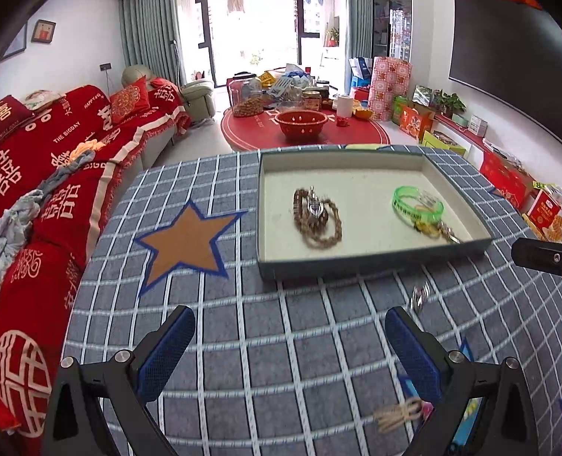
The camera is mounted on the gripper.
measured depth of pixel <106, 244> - 10.7 in
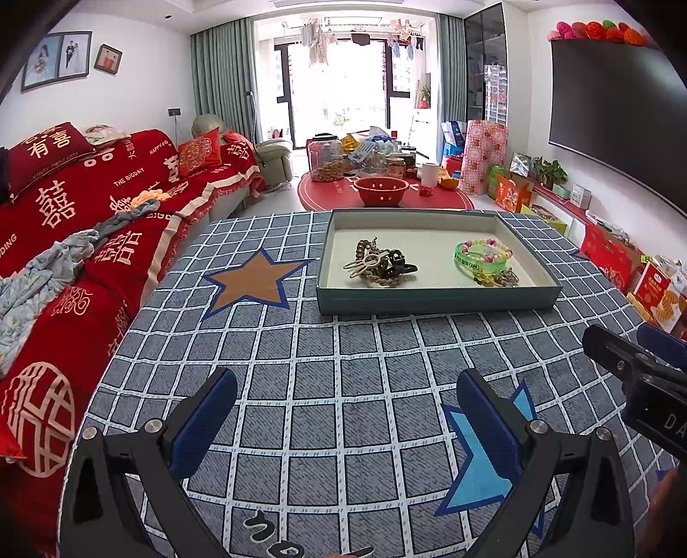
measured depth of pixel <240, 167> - 70.8 in
